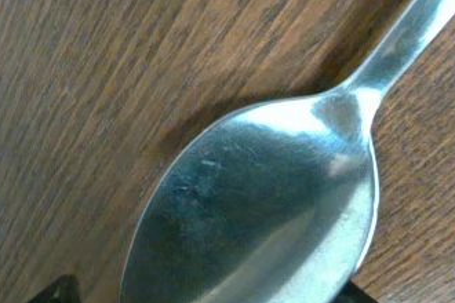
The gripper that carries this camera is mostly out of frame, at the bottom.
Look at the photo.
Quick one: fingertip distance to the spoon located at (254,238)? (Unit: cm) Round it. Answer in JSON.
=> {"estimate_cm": 2}
